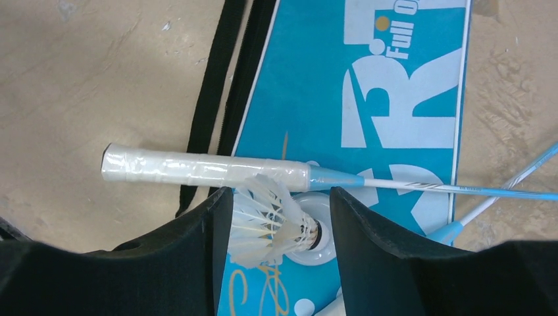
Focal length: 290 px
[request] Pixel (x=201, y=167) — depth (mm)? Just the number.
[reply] 226
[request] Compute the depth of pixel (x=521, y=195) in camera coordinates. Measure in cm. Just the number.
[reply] 24.4
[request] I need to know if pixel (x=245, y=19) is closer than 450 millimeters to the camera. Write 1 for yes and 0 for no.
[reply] 1
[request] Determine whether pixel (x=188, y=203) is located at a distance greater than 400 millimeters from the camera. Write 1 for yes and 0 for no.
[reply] 0
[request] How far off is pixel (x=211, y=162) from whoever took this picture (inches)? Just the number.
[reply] 9.0
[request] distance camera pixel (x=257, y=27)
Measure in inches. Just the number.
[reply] 9.5
